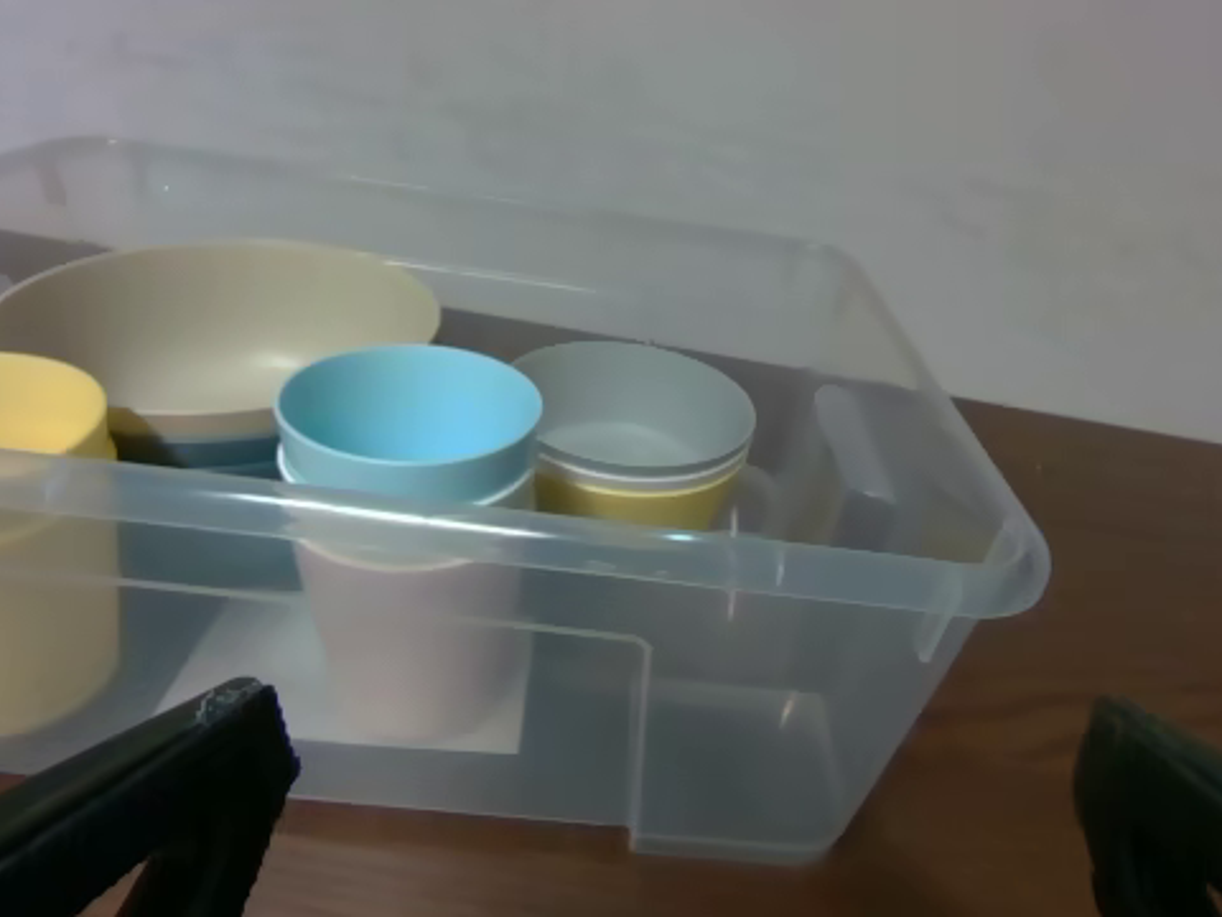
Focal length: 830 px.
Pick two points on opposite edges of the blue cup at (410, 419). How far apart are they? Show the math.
True size ~ 7.3 cm
Edges: (275, 409), (534, 429)
Size in the image = sqrt((534 - 275)**2 + (429 - 409)**2) = 260 px
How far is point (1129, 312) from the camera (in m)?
0.590
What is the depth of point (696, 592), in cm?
19.9
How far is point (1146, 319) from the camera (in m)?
0.591
